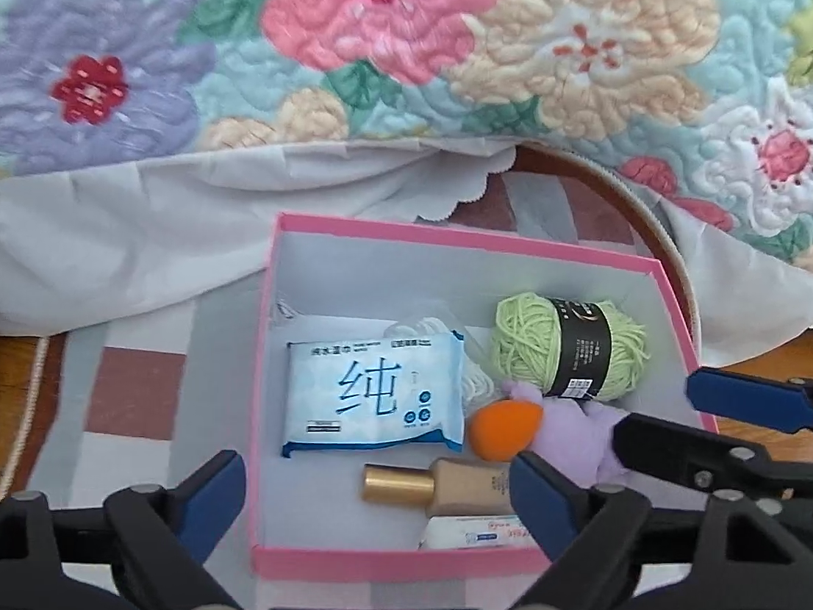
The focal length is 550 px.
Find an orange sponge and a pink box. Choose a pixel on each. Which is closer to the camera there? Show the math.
Orange sponge: pixel (503, 428), depth ≈ 34.4 cm
Pink box: pixel (339, 278), depth ≈ 38.4 cm
Compare the depths: 34.4 < 38.4
Closer to the camera: orange sponge
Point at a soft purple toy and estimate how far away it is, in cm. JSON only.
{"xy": [572, 437], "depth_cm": 36.0}
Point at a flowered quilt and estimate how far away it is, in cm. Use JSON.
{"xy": [748, 45], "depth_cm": 22.9}
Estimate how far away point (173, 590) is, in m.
0.065
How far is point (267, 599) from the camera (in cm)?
30.6
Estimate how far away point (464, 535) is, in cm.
30.3
